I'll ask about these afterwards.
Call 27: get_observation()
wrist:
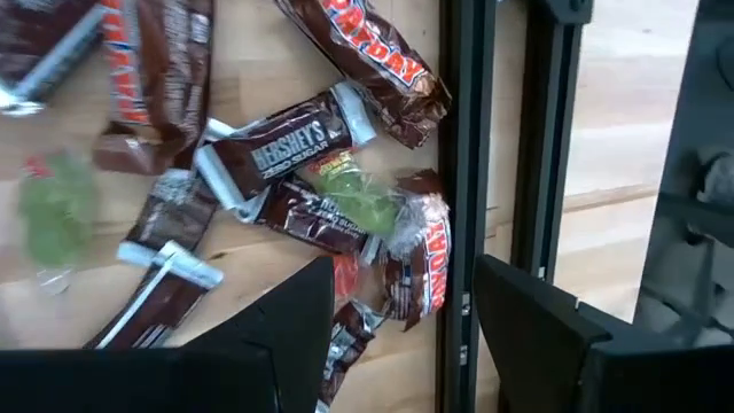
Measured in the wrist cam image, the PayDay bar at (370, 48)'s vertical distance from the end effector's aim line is 6.3 centimeters up.
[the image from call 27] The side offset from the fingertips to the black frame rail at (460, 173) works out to 3.4 centimeters right.
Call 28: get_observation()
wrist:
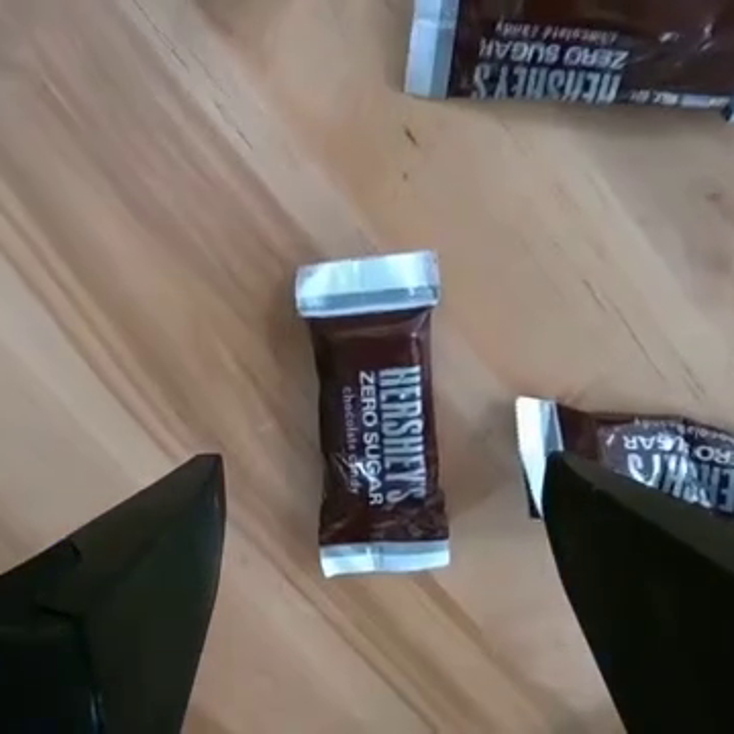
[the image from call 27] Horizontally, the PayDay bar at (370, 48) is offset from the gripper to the left.
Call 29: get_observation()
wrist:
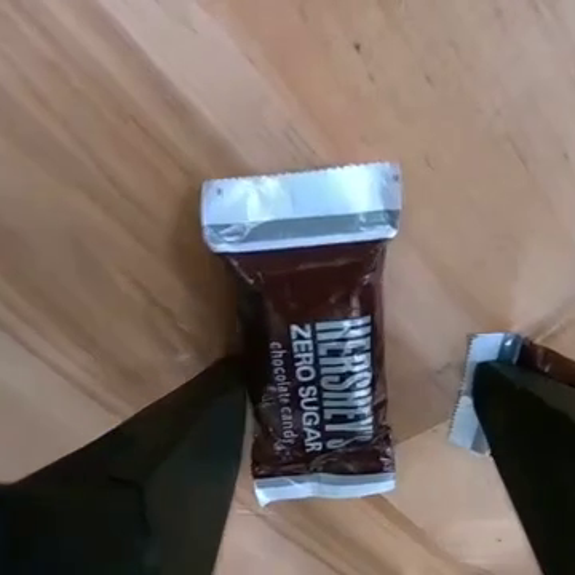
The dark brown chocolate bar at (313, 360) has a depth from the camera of 9.2 centimeters.
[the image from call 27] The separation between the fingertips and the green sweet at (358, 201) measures 7.7 centimeters.
